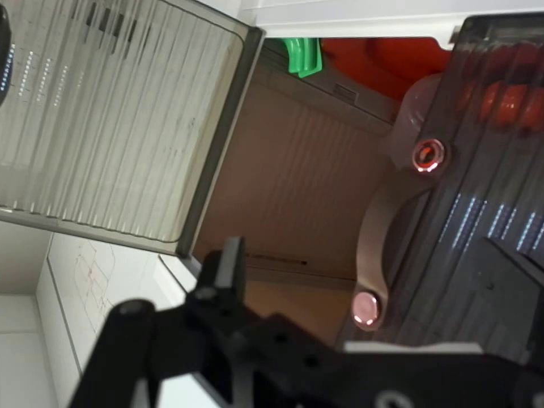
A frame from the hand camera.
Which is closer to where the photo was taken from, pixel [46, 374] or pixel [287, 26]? Pixel [287, 26].
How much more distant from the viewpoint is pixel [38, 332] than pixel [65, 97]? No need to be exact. 1720 mm.
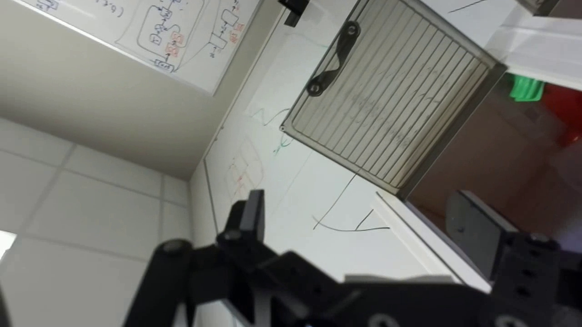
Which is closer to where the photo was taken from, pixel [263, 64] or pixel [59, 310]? Pixel [59, 310].
